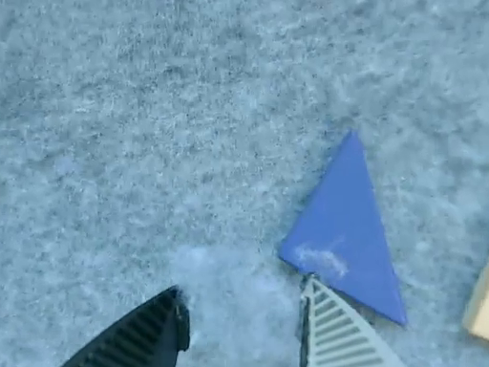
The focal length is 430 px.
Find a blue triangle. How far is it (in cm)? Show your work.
Pixel: (343, 230)
Endpoints: (278, 254), (383, 227)
Size in the image = √((383 − 278)² + (254 − 227)²) = 108 px
Physical size ≈ 3.5 cm
Depth = focal length × physical size / size in the image = 430 × 3.5 / 108 = 13.9 cm
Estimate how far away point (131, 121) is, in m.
0.154
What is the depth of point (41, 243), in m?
0.167
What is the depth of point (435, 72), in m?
0.134
